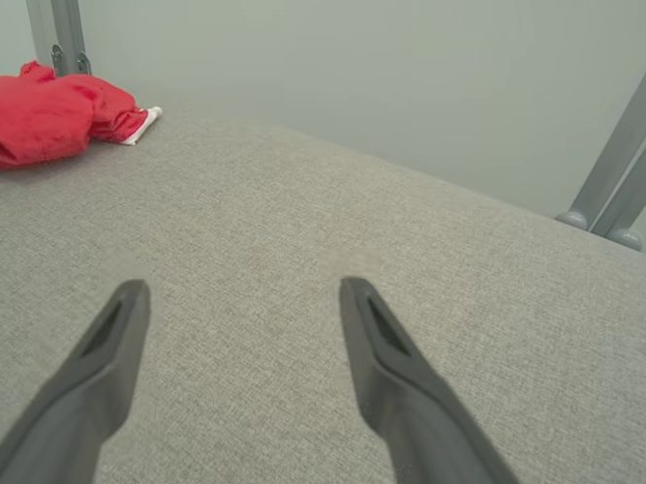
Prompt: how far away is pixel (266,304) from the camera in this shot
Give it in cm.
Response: 29

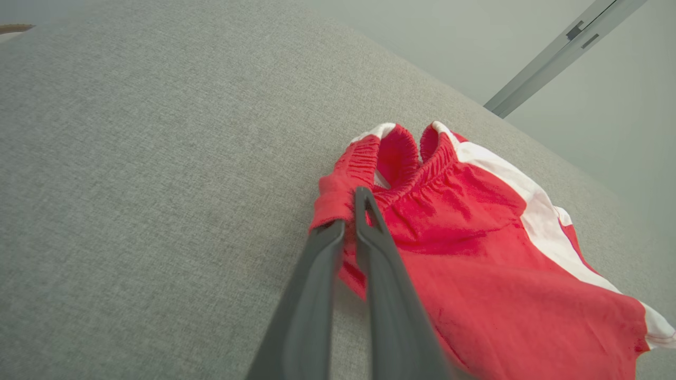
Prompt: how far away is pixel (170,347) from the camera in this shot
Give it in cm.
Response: 12

